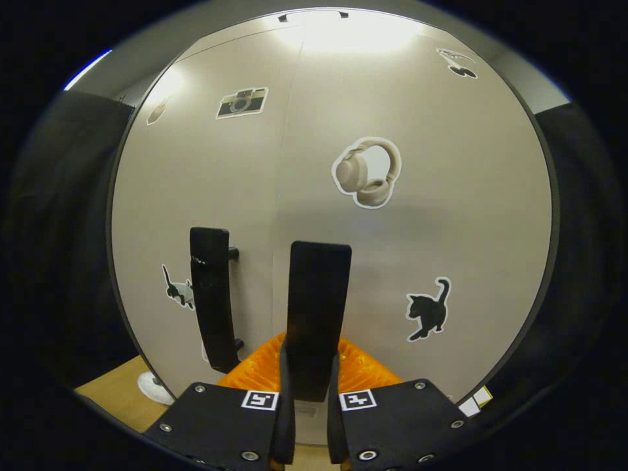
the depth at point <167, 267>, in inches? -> About 7in.
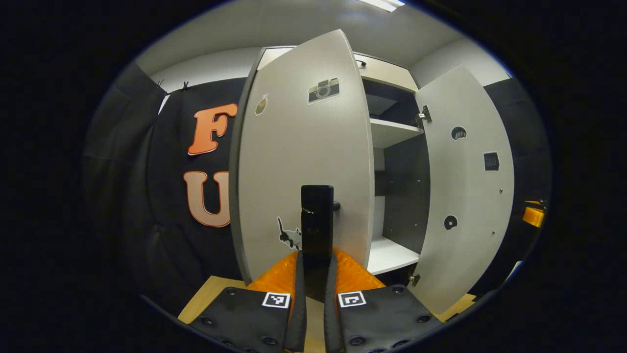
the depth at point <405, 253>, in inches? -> About 16in.
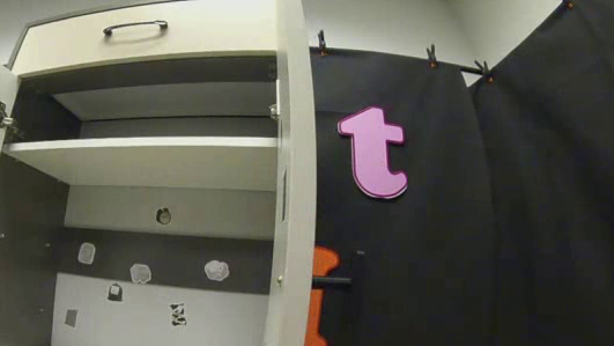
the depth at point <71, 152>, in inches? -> About 21in.
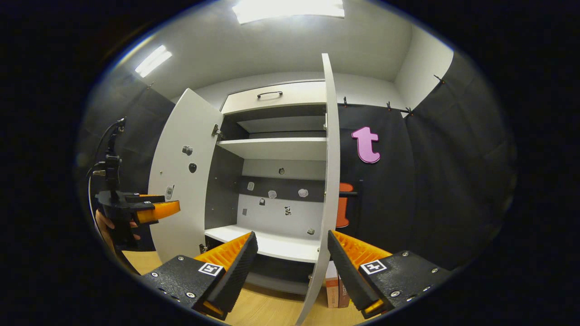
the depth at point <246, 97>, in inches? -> About 23in.
